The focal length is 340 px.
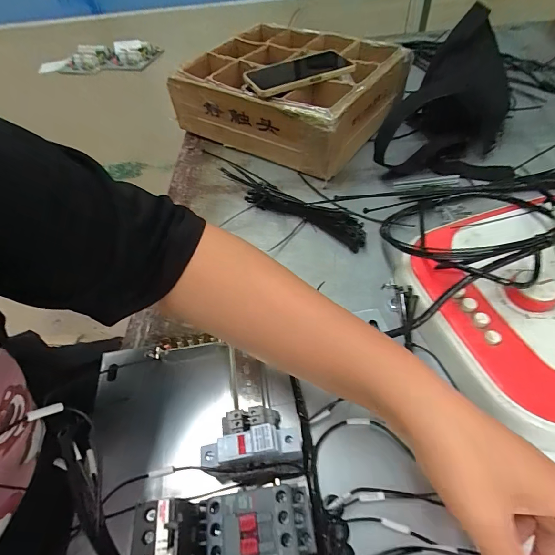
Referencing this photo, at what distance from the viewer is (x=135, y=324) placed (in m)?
0.406

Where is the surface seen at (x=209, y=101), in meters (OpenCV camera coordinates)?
(-0.113, -0.291, 0.559)

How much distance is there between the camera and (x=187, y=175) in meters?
0.583

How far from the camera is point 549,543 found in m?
0.217

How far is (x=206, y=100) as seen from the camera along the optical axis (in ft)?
1.844

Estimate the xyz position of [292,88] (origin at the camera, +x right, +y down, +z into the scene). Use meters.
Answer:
(0.023, -0.287, 0.514)

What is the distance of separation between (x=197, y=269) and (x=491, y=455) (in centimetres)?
22.2

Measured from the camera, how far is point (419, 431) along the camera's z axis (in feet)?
0.653

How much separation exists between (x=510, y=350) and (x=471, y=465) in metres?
0.161

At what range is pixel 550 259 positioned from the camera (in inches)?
13.91

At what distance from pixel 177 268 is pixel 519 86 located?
774 mm

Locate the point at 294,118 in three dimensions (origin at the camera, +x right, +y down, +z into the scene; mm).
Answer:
(25, -228, 485)

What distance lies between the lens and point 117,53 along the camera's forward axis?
216.1cm

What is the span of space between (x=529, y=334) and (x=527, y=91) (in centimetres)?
59.0

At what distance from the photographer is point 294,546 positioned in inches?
7.81

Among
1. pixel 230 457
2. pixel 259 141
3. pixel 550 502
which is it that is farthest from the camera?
pixel 259 141

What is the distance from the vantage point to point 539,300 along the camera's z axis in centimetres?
32.1

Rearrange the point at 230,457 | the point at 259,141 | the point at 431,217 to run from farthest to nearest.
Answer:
the point at 259,141, the point at 431,217, the point at 230,457

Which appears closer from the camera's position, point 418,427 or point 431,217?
point 418,427

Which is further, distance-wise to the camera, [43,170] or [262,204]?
[262,204]

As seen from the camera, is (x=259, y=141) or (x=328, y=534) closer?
(x=328, y=534)

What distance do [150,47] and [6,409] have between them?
2654 millimetres
